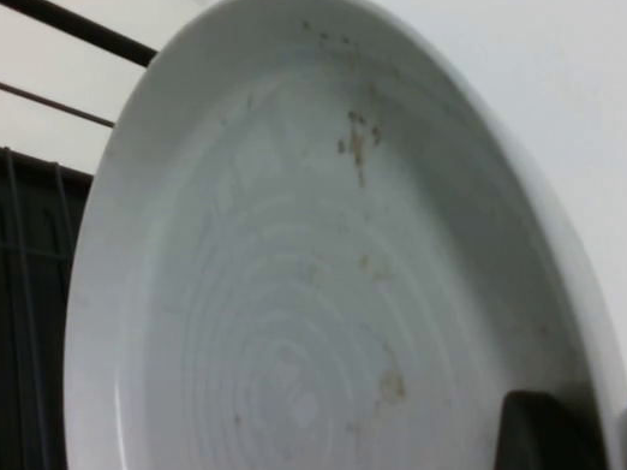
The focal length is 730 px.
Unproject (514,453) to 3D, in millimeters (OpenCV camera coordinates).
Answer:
(29, 32, 108)

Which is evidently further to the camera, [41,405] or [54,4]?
[54,4]

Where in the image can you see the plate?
(320, 297)

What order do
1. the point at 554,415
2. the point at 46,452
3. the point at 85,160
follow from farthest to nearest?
the point at 85,160 → the point at 46,452 → the point at 554,415

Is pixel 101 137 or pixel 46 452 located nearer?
pixel 46 452

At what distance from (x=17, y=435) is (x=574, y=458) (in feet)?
0.944

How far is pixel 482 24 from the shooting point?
457mm

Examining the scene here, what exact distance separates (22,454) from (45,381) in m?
0.039

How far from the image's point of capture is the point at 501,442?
0.384ft

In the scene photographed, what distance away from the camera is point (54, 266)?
390 mm

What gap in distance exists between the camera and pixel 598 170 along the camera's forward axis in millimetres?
387

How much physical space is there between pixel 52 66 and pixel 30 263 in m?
0.164

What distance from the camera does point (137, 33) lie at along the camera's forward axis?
56.4 centimetres

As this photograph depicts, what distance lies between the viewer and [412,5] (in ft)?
1.669

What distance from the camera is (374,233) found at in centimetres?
17.1

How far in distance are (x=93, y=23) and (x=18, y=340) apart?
0.922ft

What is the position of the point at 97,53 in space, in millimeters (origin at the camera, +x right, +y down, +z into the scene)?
(-153, -129, 519)

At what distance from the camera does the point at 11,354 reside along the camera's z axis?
0.342m
